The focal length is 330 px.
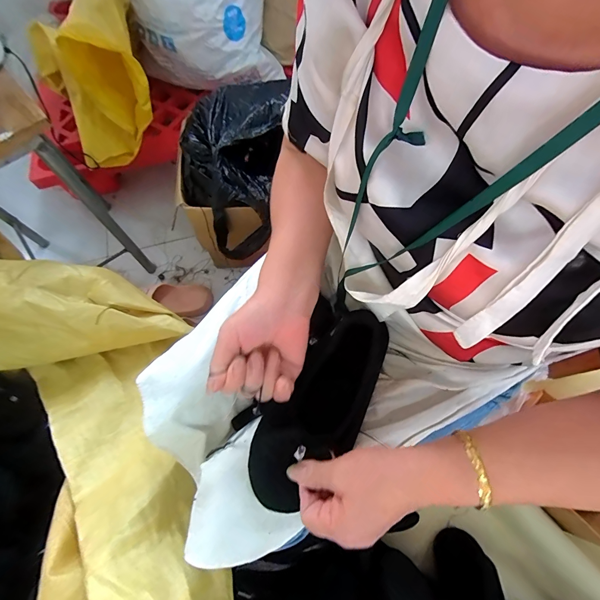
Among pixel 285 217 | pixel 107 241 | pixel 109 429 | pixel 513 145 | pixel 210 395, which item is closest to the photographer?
pixel 513 145

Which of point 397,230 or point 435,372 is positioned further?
point 435,372

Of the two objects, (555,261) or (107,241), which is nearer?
(555,261)

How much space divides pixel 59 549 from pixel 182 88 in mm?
1250

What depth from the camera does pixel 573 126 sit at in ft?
0.471

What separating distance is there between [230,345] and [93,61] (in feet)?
3.120

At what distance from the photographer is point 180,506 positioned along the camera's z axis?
493 mm

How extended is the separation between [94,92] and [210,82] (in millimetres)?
328

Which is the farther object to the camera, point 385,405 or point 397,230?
point 385,405

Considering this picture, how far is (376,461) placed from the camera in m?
0.279

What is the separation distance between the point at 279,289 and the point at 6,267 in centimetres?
54.6

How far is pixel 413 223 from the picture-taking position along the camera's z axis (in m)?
0.236

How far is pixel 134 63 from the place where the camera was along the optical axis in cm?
78.2

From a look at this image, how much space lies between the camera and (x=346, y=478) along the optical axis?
0.910 ft

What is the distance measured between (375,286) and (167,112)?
1.115 metres

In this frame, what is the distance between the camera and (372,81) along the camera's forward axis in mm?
221

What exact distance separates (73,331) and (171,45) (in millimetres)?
861

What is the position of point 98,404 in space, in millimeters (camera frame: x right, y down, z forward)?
(-379, 197, 622)

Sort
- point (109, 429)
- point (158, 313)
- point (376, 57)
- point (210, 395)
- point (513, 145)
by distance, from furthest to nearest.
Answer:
1. point (158, 313)
2. point (109, 429)
3. point (210, 395)
4. point (376, 57)
5. point (513, 145)

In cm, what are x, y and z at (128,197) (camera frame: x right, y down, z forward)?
(-56.9, -34.0, 110.2)

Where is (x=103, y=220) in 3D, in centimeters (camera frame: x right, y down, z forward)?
(-48.0, -19.3, 81.1)

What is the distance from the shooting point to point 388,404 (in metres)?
0.377

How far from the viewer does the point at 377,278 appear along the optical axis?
331 millimetres
